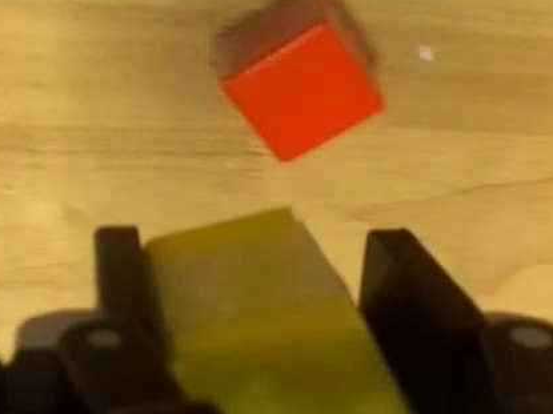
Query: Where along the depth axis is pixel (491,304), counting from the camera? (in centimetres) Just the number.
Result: 42.7
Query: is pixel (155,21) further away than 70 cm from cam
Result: no
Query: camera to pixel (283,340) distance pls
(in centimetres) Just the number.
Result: 14.1
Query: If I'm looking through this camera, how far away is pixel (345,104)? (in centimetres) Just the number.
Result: 33.8
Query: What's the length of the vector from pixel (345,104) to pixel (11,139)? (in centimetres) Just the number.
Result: 13.0
